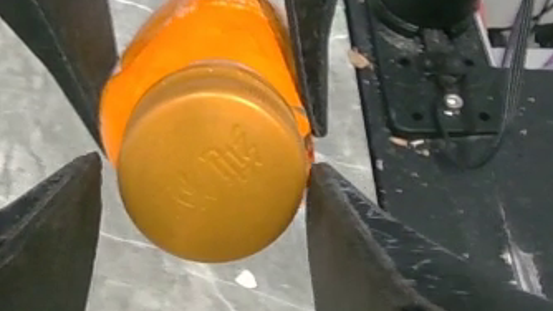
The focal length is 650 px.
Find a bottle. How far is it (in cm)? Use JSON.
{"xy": [204, 121], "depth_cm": 12.9}
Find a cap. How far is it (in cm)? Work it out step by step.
Position in the image: (216, 153)
Opposite edges: (167, 77), (255, 251)
Apparent size = sqrt((255 - 167)^2 + (251 - 77)^2) = 195 px
Real size: about 4.1 cm
Distance = focal length * real size / apparent size = 650 * 4.1 / 195 = 13.7 cm
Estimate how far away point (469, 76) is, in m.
0.391
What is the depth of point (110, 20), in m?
0.212
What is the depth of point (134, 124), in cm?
13.2
